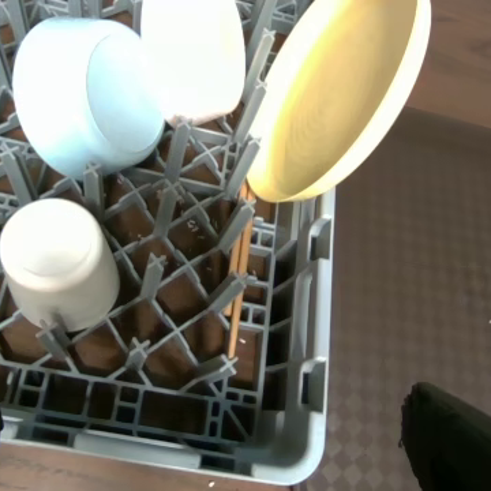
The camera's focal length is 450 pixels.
Quick sanity check: is the cup at (56, 257) closer than 0.1 metres to the end effector tips? (Y/N) N.
